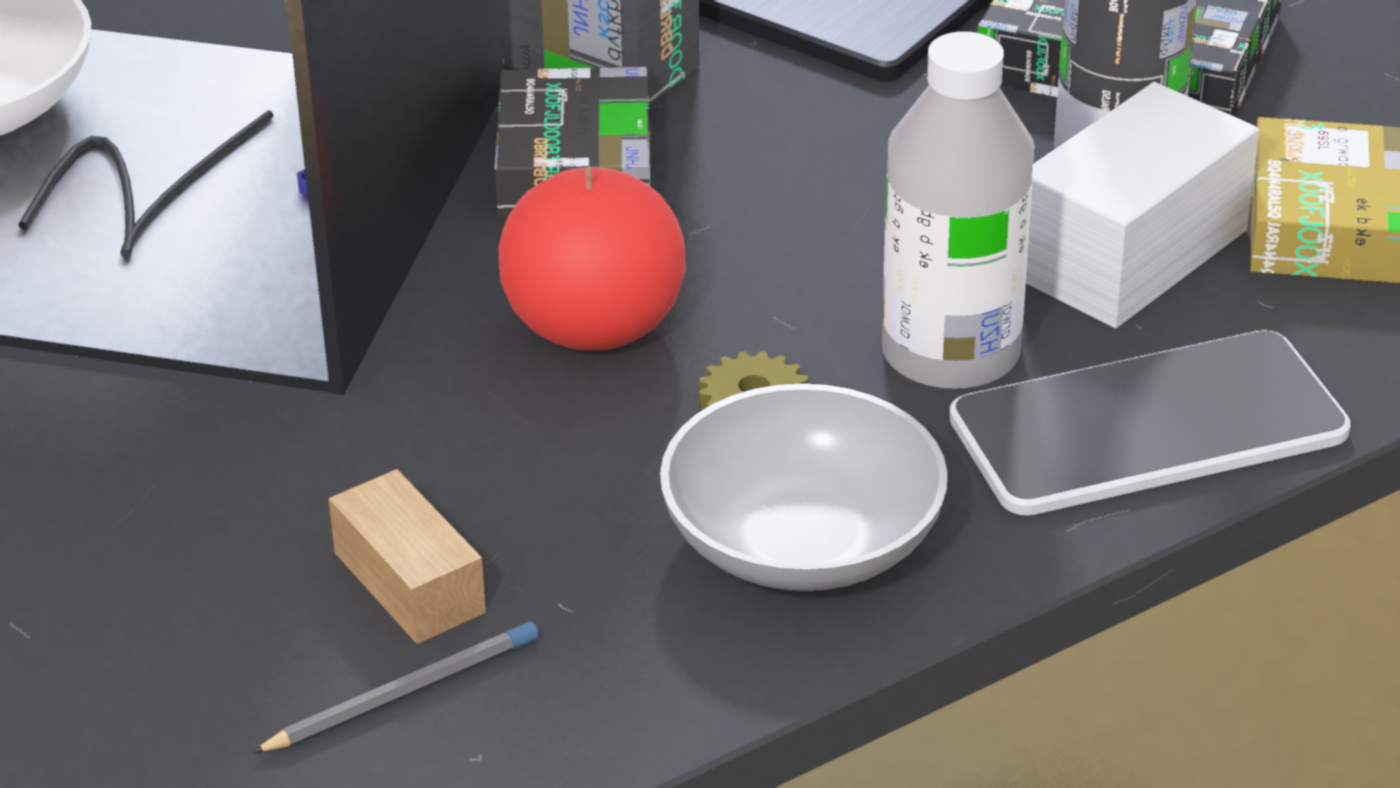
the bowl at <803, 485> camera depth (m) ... 1.2
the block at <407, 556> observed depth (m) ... 1.2
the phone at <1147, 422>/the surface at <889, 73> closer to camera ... phone at <1147, 422>
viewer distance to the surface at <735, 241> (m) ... 1.4
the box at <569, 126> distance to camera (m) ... 1.4
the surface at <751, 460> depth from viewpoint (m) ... 1.2
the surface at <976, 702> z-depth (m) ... 2.0
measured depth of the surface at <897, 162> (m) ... 1.2
